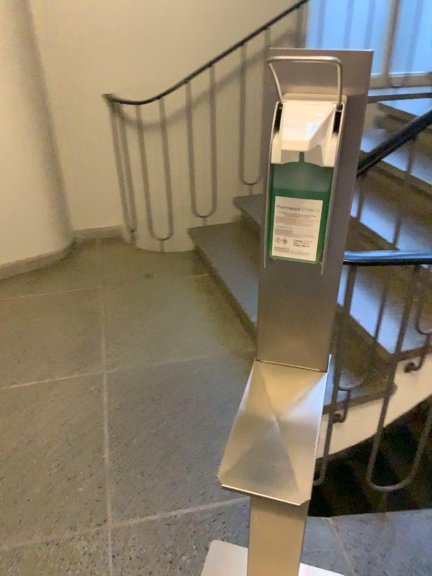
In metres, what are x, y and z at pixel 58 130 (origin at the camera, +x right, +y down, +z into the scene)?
(-0.94, -0.90, 2.85)

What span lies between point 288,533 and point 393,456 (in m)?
0.57

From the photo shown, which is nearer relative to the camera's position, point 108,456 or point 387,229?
point 108,456

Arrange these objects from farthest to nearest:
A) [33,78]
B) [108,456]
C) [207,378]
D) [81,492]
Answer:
1. [33,78]
2. [207,378]
3. [108,456]
4. [81,492]

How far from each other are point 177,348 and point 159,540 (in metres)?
0.92

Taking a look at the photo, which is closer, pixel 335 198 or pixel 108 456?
pixel 335 198

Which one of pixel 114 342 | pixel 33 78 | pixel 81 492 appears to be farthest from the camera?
pixel 33 78

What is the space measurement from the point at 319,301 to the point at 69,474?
4.11ft

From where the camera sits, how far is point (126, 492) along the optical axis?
1576 millimetres

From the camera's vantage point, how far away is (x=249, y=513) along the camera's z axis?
3.73 ft

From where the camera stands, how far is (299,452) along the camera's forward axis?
71cm

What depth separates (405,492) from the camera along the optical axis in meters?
1.50

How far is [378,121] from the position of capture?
2998 millimetres

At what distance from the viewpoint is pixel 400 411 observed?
1754 millimetres

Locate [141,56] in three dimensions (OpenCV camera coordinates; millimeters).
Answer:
(-426, -1310, 2773)

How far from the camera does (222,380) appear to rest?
2.05 metres

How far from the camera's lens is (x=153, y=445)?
5.72 ft

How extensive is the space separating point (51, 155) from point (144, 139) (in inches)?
22.4

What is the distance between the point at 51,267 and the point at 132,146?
91 centimetres

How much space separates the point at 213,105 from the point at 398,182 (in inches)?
48.2

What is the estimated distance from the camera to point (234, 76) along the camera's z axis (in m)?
2.94

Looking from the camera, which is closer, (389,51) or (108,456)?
(108,456)

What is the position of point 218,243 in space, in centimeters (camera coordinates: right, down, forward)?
(2, -23, 283)
